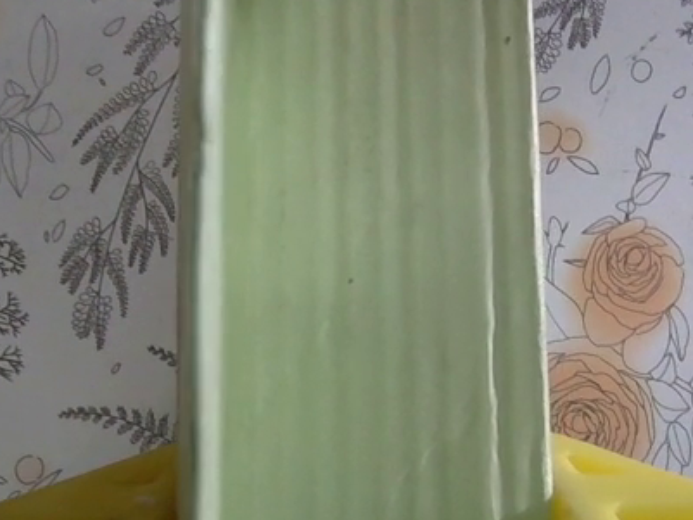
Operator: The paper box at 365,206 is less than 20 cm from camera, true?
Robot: yes
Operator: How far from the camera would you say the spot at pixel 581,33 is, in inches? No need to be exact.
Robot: 7 in
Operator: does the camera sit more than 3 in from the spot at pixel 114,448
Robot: yes
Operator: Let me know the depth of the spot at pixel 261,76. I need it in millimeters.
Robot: 72 mm
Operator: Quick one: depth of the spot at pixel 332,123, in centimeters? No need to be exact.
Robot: 7 cm
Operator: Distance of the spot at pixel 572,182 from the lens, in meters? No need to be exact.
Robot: 0.18 m
